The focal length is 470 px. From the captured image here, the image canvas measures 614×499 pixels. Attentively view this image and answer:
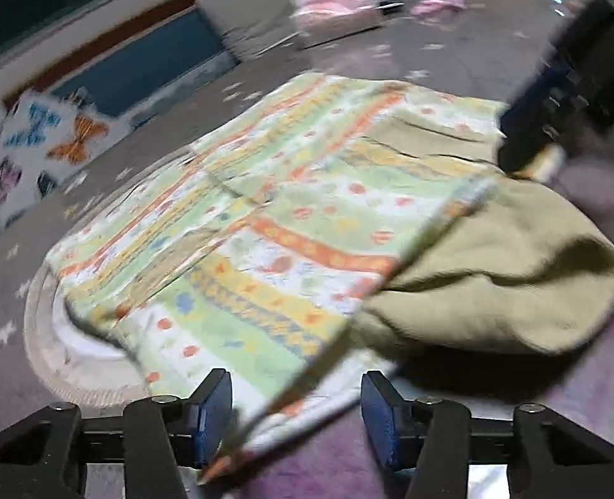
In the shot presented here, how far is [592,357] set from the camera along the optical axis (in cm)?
15.2

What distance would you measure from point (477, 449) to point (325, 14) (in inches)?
25.07

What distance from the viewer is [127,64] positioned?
1744 millimetres

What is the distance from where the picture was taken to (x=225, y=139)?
444 millimetres

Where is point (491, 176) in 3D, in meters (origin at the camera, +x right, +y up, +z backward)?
(0.097, 0.039, -0.233)

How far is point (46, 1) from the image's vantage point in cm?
206.0

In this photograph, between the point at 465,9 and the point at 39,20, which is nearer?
the point at 465,9

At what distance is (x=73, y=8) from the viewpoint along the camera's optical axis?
84.86 inches

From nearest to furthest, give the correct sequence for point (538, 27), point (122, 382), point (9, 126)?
point (122, 382) → point (538, 27) → point (9, 126)

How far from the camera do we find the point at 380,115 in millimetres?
357

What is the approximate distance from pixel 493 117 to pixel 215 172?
8.98 inches

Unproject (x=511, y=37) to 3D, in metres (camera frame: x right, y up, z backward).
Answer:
(0.220, 0.230, -0.434)

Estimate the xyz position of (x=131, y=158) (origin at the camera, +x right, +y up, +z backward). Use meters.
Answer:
(-0.210, 0.111, -0.527)

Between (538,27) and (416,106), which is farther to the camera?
(538,27)

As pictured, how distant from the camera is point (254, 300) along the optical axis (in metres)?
0.227

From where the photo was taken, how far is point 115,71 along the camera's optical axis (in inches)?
67.78

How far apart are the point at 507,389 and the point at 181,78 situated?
6.579 ft

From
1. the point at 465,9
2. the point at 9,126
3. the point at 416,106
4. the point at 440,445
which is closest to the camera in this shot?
the point at 440,445

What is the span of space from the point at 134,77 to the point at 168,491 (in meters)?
1.994

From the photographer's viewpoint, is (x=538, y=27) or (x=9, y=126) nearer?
(x=538, y=27)

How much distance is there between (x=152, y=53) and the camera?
1.794 meters

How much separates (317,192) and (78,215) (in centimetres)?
30.6

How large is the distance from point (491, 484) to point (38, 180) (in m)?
1.552
